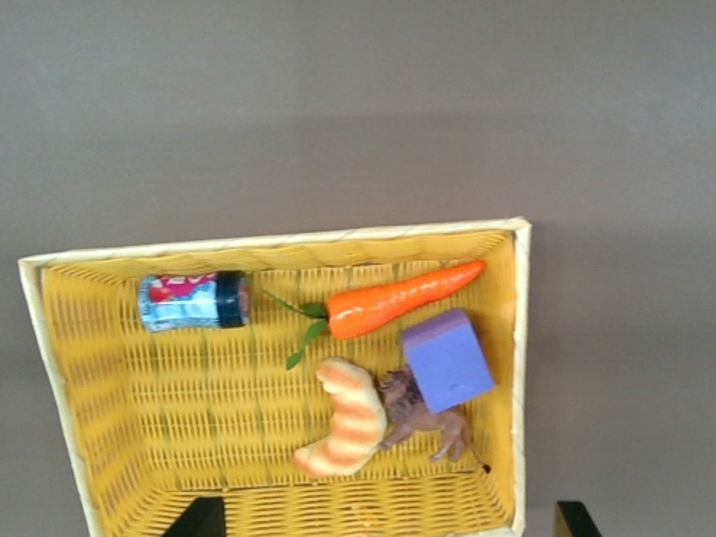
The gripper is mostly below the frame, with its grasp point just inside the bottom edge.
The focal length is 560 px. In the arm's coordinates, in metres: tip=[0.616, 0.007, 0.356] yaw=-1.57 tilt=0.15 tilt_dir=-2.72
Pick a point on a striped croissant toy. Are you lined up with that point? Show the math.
Striped croissant toy: pixel (360, 421)
Going straight down, the gripper lands at: (393, 285)
Gap right in the image ≈ -0.033 m
Gap up in the image ≈ -0.122 m
Image right, in the arm's axes = (cos(yaw), sin(yaw)) = (cos(-1.57), sin(-1.57)) = (0.001, -1.000)
Image up, in the arm's axes = (-sin(yaw), cos(yaw)) = (1.000, 0.001)
Move = gap right × image right + gap up × image up = -0.033 × (0.001, -1.000) + (-0.122) × (1.000, 0.001) = (-0.122, 0.033) m
New position = tip + move = (0.616, 0.007) + (-0.122, 0.033) = (0.494, 0.040) m
Length of the move = √((-0.122)² + 0.033²) = 0.126 m
Lined up (within 0.02 m)? 0.126 ≥ 0.02, so no
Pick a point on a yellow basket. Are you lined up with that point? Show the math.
Yellow basket: pixel (177, 416)
Going straight down, the gripper lands at: (393, 285)
Gap right in the image ≈ -0.207 m
Gap up in the image ≈ -0.127 m
Image right, in the arm's axes = (cos(yaw), sin(yaw)) = (cos(-1.57), sin(-1.57)) = (0.001, -1.000)
Image up, in the arm's axes = (-sin(yaw), cos(yaw)) = (1.000, 0.001)
Move = gap right × image right + gap up × image up = -0.207 × (0.001, -1.000) + (-0.127) × (1.000, 0.001) = (-0.127, 0.207) m
New position = tip + move = (0.616, 0.007) + (-0.127, 0.207) = (0.489, 0.214) m
Length of the move = √((-0.127)² + 0.207²) = 0.243 m
Lined up (within 0.02 m)? 0.243 ≥ 0.02, so no
